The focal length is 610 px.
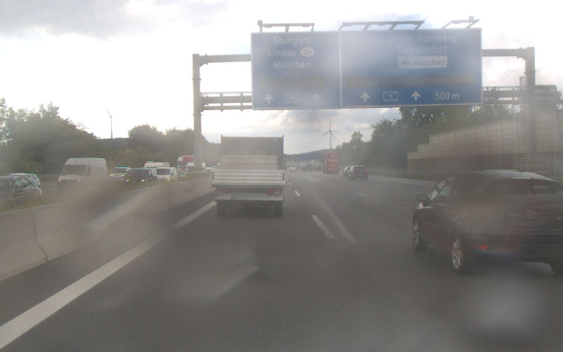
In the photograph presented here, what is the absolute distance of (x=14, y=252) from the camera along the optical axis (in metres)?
8.61

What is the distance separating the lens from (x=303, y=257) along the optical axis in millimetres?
10279

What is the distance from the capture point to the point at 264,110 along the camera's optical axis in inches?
1786

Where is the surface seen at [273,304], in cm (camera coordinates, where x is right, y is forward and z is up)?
(-9, 688, -136)

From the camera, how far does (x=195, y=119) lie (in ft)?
154

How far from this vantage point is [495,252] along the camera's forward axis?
7044 millimetres

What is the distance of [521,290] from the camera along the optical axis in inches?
278

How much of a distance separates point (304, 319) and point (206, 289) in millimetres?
1781

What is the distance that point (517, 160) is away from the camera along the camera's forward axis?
54.9 m

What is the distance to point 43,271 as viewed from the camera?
29.3 feet

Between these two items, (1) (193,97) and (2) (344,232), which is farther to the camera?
(1) (193,97)

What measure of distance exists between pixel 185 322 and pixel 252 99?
41.9 m

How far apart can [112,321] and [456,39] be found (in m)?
43.2

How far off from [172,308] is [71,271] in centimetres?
286

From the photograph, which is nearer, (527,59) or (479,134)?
(527,59)

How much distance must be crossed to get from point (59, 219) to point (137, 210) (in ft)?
18.8

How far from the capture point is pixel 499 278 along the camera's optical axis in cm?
735

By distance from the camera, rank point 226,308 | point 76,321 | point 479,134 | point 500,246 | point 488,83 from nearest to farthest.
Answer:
point 76,321
point 226,308
point 500,246
point 488,83
point 479,134

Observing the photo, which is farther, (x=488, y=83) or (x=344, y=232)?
(x=488, y=83)

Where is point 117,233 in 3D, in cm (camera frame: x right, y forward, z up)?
(-363, 1363, -120)

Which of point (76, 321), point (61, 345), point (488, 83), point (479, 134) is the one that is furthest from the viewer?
point (479, 134)

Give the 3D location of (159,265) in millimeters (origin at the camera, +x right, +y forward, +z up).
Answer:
(-1852, 9374, -1293)

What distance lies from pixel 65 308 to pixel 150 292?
1091mm
